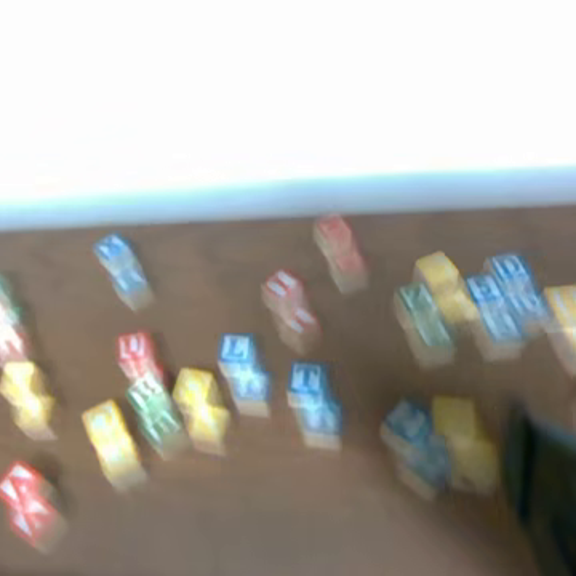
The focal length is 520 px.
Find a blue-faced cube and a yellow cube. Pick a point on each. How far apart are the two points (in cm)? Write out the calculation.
Blue-faced cube: pixel (309, 376), depth ≈ 44.5 cm
Yellow cube: pixel (455, 416), depth ≈ 40.9 cm
Gap in the image plane ≈ 11.3 cm
Depth gap = 44.5 - 40.9 = 3.6 cm
Straight-line distance = sqrt(gap in the image plane^2 + depth gap^2) = sqrt(11.3^2 + 3.6^2) = 11.9 cm
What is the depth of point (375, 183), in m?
0.619
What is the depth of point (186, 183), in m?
0.655
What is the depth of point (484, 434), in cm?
42.8
